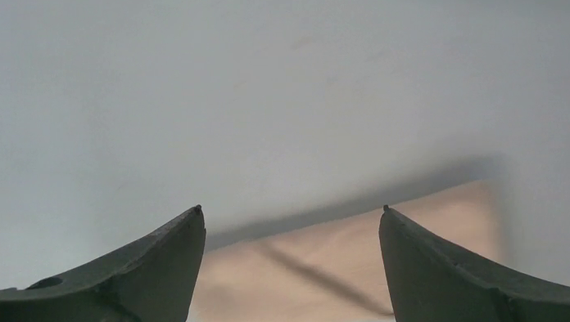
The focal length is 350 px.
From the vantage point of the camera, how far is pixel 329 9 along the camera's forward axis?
250 millimetres

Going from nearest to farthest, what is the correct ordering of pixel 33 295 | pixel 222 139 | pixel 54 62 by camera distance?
1. pixel 33 295
2. pixel 222 139
3. pixel 54 62

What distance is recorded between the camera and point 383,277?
28.3 cm

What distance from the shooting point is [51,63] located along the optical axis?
0.319 m

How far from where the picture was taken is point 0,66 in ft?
1.098

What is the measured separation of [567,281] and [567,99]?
5.24 inches

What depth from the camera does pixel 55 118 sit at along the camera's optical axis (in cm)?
33.2

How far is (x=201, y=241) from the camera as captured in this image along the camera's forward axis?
0.468 feet

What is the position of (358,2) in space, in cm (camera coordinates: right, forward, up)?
(5.1, 24.5, 10.9)

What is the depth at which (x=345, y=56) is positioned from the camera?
0.255 meters

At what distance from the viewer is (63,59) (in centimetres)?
31.5

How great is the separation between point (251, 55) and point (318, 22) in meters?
0.055

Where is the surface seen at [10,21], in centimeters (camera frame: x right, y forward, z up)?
(-24.2, 32.1, 12.3)

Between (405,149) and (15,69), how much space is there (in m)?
0.352

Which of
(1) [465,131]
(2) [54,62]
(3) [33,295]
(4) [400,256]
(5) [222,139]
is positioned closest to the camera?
(3) [33,295]

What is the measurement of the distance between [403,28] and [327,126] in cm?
8.5

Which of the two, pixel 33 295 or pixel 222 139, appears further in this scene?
pixel 222 139

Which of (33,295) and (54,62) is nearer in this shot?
(33,295)

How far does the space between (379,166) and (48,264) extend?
0.358 meters

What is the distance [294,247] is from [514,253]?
0.169 metres

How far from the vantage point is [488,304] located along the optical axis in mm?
64

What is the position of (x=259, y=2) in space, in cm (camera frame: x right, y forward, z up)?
(-1.9, 26.2, 11.6)

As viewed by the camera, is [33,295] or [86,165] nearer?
[33,295]
